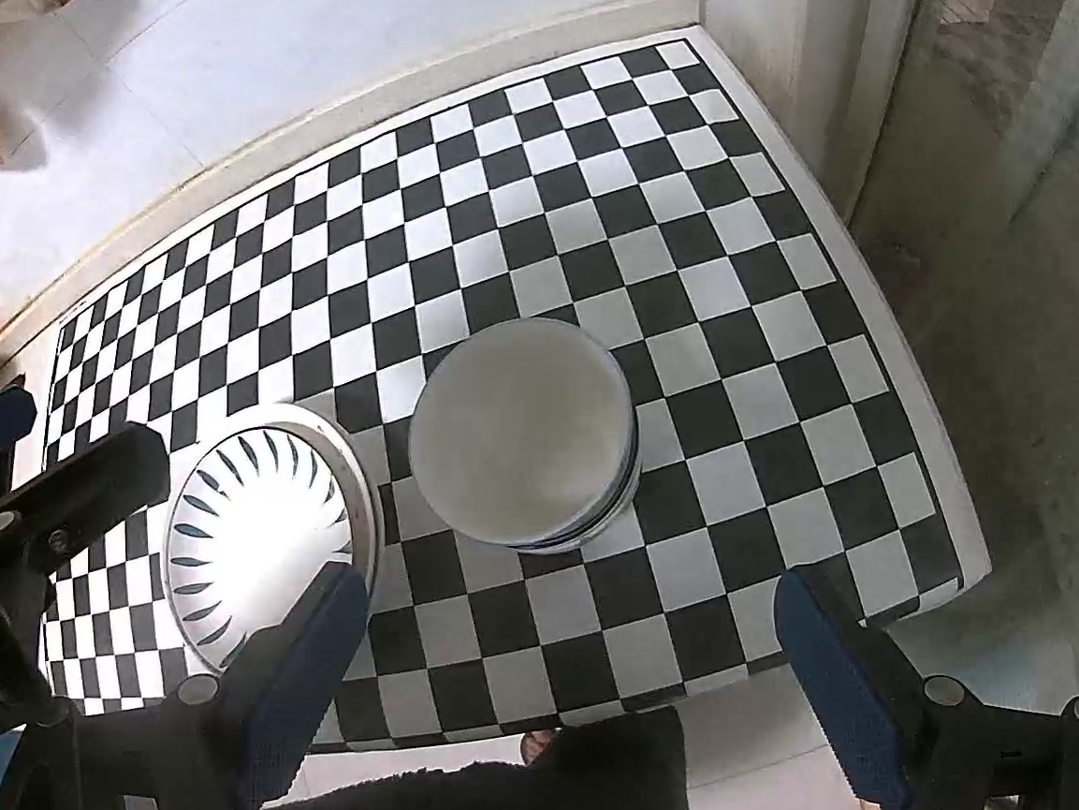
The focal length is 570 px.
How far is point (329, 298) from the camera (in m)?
0.441
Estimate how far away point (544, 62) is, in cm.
50.2
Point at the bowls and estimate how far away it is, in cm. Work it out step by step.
Location: (522, 434)
Endpoints: (516, 319), (530, 552)
Span in the image = √((530 - 516)² + (552 - 319)²) = 233 px
True span ≈ 11.5 cm
Depth = focal length · true span / span in the image = 570 · 11.5 / 233 = 28.1 cm
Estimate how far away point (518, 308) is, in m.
0.403
